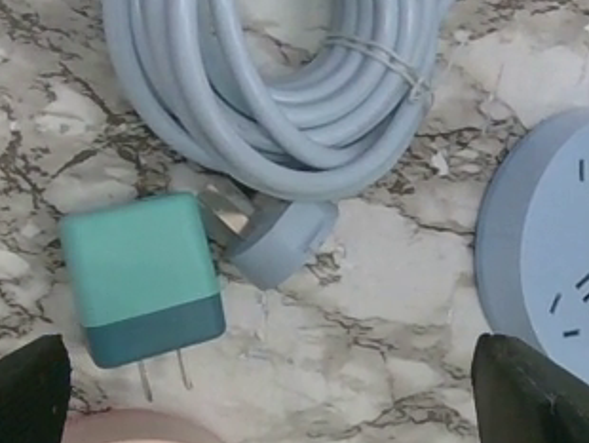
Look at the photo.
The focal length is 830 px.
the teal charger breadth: 4.2 cm
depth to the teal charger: 24.0 cm
